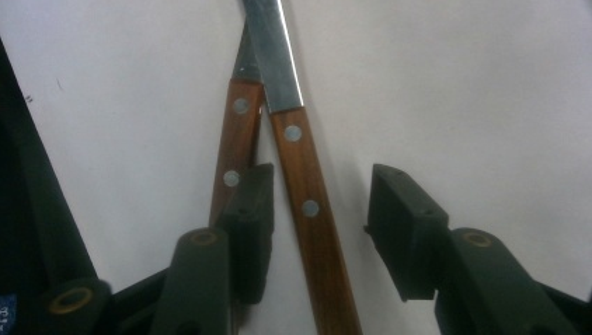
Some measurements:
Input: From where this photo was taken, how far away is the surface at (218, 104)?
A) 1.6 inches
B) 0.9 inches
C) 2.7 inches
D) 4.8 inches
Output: D
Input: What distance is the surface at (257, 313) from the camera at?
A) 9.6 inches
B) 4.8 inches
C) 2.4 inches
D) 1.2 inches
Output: B
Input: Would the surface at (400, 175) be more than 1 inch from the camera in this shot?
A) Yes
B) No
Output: A
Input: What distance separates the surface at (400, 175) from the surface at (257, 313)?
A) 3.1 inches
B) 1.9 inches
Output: A
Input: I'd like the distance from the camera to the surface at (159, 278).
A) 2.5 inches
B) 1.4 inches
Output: A
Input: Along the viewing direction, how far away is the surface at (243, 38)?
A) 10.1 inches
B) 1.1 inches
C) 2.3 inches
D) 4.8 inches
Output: D
